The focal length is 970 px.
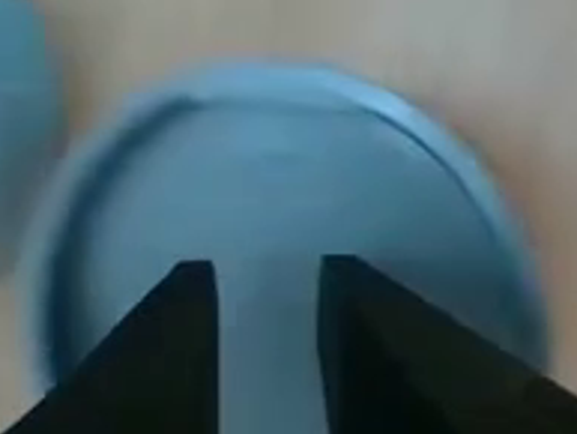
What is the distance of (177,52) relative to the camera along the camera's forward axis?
14.8cm

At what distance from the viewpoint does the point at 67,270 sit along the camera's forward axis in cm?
12.7

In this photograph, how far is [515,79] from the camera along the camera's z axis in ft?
0.434

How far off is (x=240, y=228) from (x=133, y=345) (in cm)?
4.3

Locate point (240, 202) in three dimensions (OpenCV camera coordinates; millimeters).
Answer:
(-6, -2, 123)

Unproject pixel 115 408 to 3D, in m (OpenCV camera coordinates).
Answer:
(-0.013, 0.014, 0.070)

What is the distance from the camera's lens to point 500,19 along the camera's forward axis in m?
0.132

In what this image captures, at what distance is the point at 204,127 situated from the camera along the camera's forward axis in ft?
0.404

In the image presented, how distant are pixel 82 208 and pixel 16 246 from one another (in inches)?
1.38

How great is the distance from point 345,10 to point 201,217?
38 millimetres

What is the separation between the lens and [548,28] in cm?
13.0

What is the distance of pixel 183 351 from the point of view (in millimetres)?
81

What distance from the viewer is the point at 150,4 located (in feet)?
0.487

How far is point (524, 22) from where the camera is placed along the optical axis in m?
0.131

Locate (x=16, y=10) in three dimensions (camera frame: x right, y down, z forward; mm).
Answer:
(-44, -33, 148)

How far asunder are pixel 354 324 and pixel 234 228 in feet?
0.119

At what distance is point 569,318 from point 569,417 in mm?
65
